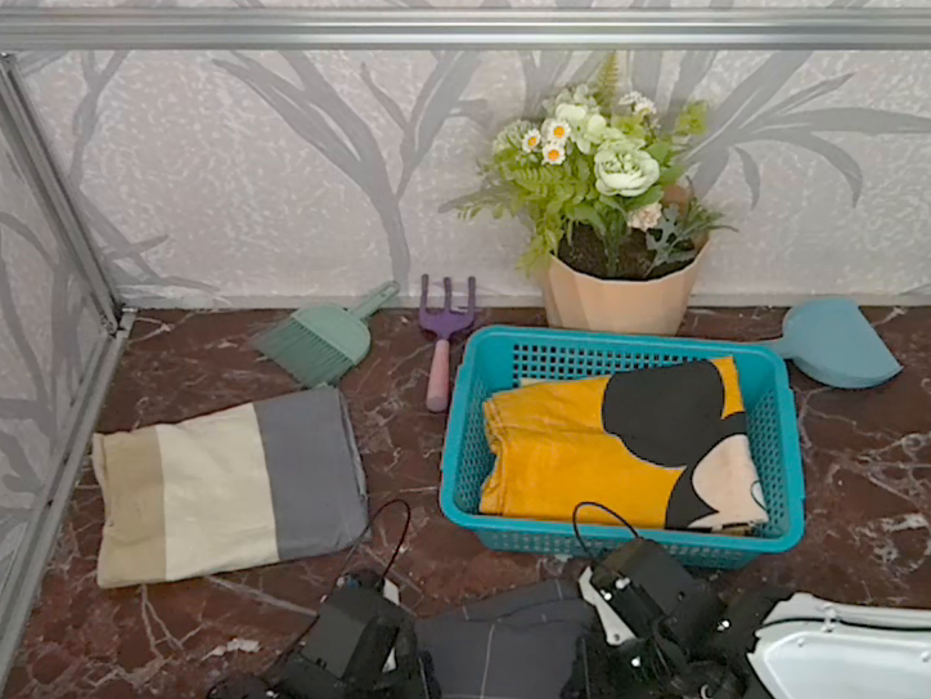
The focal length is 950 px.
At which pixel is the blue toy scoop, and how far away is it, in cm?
(833, 341), 119.1 cm
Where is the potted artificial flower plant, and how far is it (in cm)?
(589, 197), 92.3 cm
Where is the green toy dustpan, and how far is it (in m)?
(318, 346), 1.184 m
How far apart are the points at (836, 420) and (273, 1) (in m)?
0.772
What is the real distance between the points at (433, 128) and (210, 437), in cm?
43.3
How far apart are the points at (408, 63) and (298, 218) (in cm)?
26.0
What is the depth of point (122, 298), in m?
1.254
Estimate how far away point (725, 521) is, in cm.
97.4
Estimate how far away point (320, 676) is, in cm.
69.5
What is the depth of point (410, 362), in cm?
117.7
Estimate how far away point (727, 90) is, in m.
1.050
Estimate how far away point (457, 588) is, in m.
0.977
